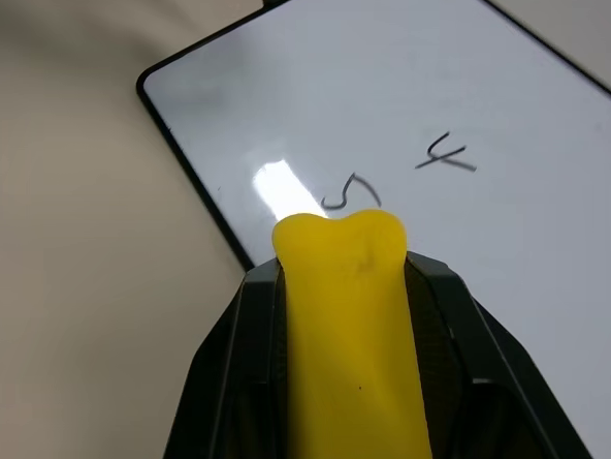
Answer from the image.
Prompt: What's the distance from my viewpoint to the spot at (409, 343)?
A) 3.9 centimeters
B) 8.6 centimeters
Response: B

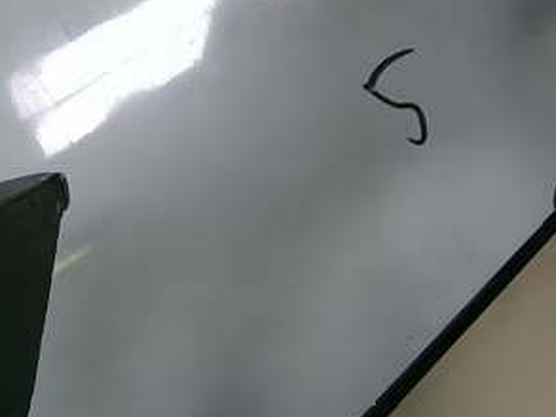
Prompt: What's the distance from my viewpoint to the spot at (416, 114)?
A) 19.3 centimeters
B) 5.5 centimeters
C) 10.3 centimeters
Response: A

